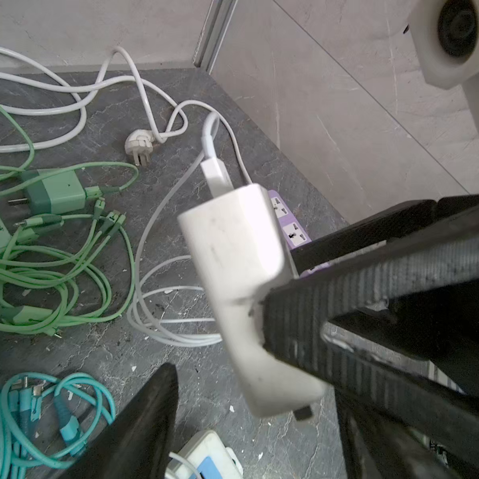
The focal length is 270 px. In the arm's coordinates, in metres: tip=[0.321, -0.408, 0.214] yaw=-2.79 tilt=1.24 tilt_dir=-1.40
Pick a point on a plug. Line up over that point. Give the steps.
Plug: pixel (139, 147)
Going straight down, the gripper lands at: (255, 381)
Error right in the image: about -0.090 m
Error up in the image: about 0.288 m
Image right, in the arm's axes = (cos(yaw), sin(yaw)) = (cos(-2.79), sin(-2.79)) = (-0.939, -0.344)
Image up, in the arm's axes = (-sin(yaw), cos(yaw)) = (0.344, -0.939)
Move = error right * image right + error up * image up = -0.090 * (-0.939, -0.344) + 0.288 * (0.344, -0.939) = (0.184, -0.239) m
Target = tip + move = (0.321, -0.408) + (0.184, -0.239) = (0.505, -0.647) m
Distance to move = sqrt(0.184^2 + (-0.239)^2) = 0.302 m
Lined up to begin with (within 0.02 m)? 0.302 >= 0.02, so no
